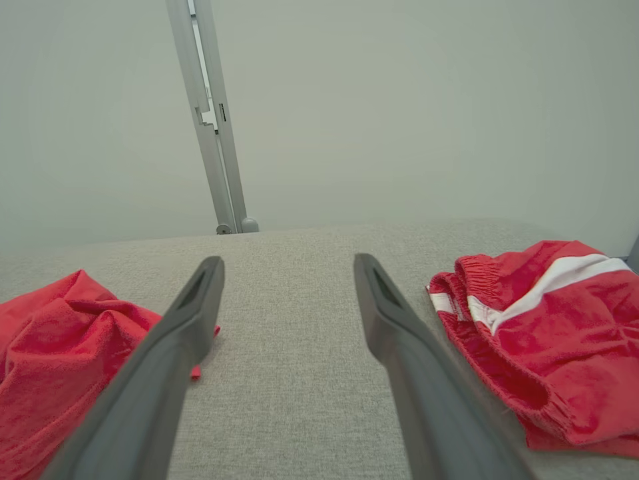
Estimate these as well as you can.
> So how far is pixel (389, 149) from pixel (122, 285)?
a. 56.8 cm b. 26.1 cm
a
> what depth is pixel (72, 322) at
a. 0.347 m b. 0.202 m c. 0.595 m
b
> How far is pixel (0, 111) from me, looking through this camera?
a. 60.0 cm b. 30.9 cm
a
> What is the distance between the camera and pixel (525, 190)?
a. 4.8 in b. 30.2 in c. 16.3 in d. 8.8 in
b
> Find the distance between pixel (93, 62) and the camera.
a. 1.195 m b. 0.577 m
b
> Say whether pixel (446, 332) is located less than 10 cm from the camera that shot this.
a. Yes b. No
b
